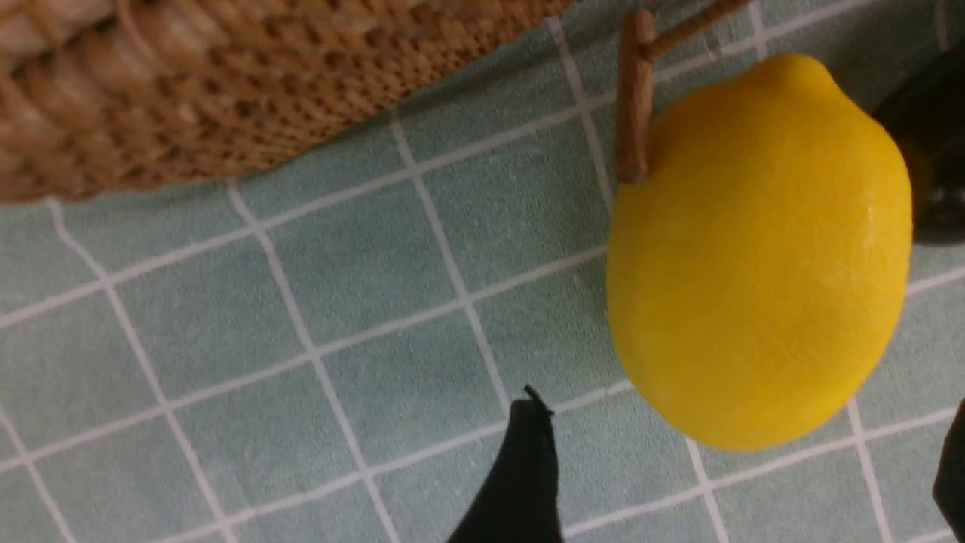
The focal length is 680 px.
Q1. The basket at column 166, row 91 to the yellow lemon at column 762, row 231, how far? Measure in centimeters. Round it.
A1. Approximately 11 cm

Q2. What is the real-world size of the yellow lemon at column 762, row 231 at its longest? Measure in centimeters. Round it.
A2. Approximately 9 cm

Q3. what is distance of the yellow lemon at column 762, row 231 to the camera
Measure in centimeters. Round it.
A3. Approximately 13 cm

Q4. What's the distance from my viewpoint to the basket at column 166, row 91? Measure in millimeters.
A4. Approximately 90 mm

